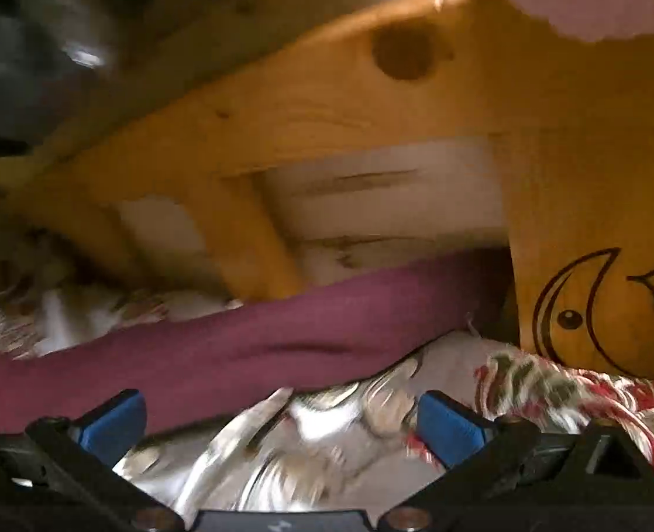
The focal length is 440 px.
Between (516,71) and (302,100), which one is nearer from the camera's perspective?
(516,71)

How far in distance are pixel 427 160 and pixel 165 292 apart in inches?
10.59

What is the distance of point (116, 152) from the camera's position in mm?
244

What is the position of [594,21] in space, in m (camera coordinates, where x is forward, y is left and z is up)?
(0.105, -0.089, 0.080)

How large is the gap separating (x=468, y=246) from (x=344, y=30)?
11.6 cm

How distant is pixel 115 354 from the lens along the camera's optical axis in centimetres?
30.3

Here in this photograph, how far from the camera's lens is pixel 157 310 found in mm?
345

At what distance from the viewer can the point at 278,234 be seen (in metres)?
0.245

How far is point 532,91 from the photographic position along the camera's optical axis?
0.425 ft

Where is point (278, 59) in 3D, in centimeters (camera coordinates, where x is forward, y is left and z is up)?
(16.3, 1.8, 8.5)

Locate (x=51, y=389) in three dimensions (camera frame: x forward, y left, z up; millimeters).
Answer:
(295, 226, -101)

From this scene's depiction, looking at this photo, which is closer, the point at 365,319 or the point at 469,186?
the point at 469,186

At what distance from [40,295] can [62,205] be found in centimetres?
10.0

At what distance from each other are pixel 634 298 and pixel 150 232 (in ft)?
1.031

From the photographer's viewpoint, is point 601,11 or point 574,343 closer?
point 601,11

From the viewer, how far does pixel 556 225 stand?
0.159 meters

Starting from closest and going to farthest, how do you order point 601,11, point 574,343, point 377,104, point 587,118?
point 601,11, point 587,118, point 377,104, point 574,343

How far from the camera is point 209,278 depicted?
12.85 inches

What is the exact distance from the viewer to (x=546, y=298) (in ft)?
0.605

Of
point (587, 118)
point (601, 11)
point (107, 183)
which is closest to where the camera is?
point (601, 11)

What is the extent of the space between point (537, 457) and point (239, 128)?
0.588 ft

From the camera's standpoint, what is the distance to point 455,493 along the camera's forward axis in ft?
0.205

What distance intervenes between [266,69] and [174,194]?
4.66 inches
